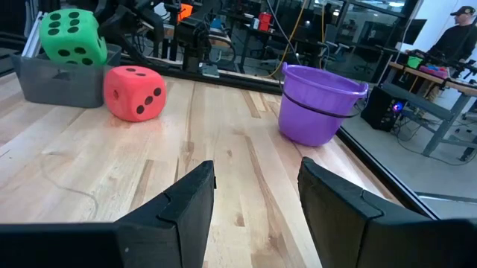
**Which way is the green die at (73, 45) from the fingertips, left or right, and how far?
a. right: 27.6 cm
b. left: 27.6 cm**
b.

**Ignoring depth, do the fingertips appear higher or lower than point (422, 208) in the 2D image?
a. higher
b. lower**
a.

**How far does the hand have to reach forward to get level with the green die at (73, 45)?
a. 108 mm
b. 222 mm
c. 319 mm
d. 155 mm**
c.

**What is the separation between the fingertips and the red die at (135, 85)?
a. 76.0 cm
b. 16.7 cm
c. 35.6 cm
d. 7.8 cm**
c.

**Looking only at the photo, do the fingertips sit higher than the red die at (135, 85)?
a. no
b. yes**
a.

